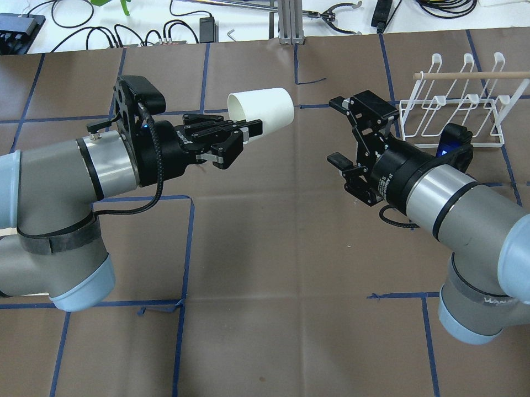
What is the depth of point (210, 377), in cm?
73.6
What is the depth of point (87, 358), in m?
0.765
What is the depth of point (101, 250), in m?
0.467
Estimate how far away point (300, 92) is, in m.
1.000
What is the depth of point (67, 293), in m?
0.447
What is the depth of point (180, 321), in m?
0.778
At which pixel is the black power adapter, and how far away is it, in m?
(207, 27), 1.214 m
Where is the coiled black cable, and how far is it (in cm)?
(443, 9), 120.8 cm
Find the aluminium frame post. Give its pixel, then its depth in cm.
(290, 30), 102.6 cm
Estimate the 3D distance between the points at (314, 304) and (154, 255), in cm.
36.4
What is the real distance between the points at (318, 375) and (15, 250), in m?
0.538
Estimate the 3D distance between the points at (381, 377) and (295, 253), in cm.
28.9
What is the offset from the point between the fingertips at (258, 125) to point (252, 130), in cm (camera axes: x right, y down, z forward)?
-0.7, 1.0, -2.0
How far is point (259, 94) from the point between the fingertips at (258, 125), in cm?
5.8
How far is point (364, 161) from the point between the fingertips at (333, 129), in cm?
8.2
